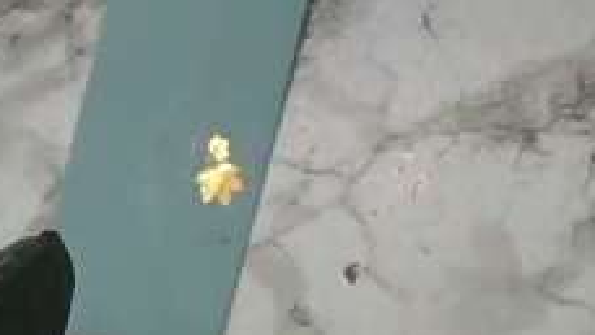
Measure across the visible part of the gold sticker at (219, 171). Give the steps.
Real size ≈ 3.3 cm
Edges: (219, 136), (219, 203)
Size in the image = 203 - 136 = 67 px
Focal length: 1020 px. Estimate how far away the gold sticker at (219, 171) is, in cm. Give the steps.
Distance from the camera = focal length · real size / size in the image = 1020 · 3.3 / 67 = 50.2 cm
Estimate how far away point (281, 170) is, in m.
0.495
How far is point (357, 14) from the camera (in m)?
0.486
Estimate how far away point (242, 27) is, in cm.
50.2
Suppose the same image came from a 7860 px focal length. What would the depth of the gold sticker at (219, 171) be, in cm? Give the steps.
Distance from the camera = focal length · real size / size in the image = 7860 · 3.3 / 67 = 387.1 cm
